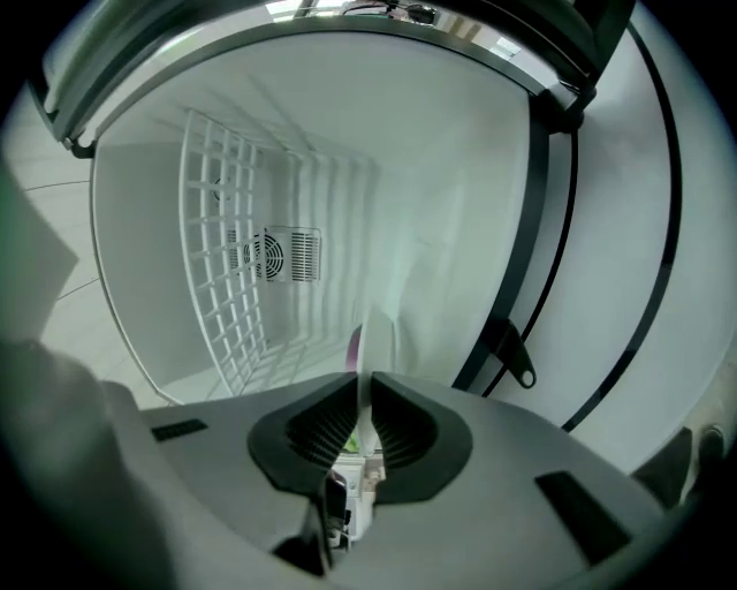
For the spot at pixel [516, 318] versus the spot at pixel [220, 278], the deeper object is the spot at pixel [220, 278].
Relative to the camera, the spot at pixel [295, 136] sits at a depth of 16.3 cm.
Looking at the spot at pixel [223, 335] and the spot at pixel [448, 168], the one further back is the spot at pixel [223, 335].
